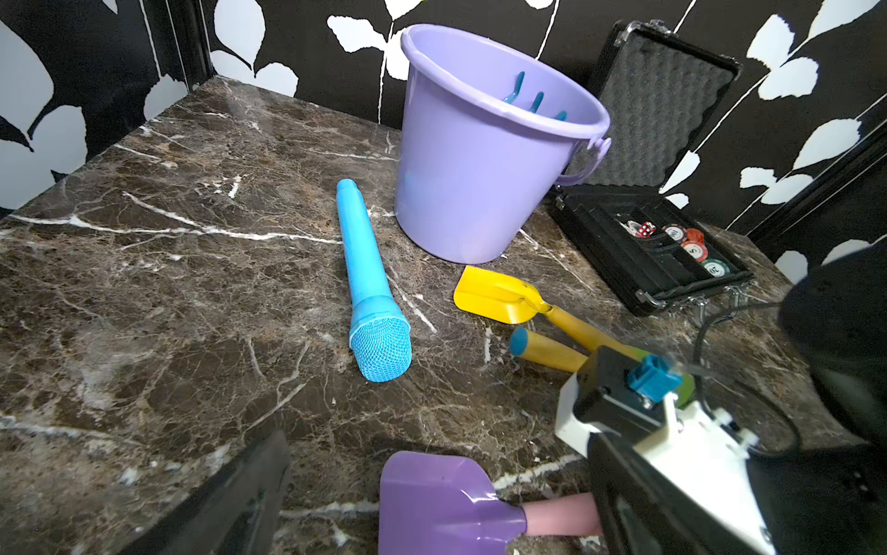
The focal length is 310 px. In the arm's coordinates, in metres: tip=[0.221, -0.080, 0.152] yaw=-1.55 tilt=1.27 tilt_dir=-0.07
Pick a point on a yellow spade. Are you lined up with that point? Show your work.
Yellow spade: pixel (495, 295)
Going straight down, the gripper lands at: (368, 525)
Gap right in the picture ≈ 0.100 m
Gap up in the picture ≈ 0.179 m
Picture right, in the arm's axes = (cos(yaw), sin(yaw)) = (cos(-1.55), sin(-1.55)) = (0.021, -1.000)
Picture up, in the arm's axes = (-sin(yaw), cos(yaw)) = (1.000, 0.021)
Move = gap right × picture right + gap up × picture up = 0.100 × (0.021, -1.000) + 0.179 × (1.000, 0.021) = (0.181, -0.096) m
New position = tip + move = (0.221, -0.080) + (0.181, -0.096) = (0.402, -0.176) m
Distance to move = √(0.181² + (-0.096)²) = 0.205 m
Lined up (within 0.02 m)? 0.205 ≥ 0.02, so no
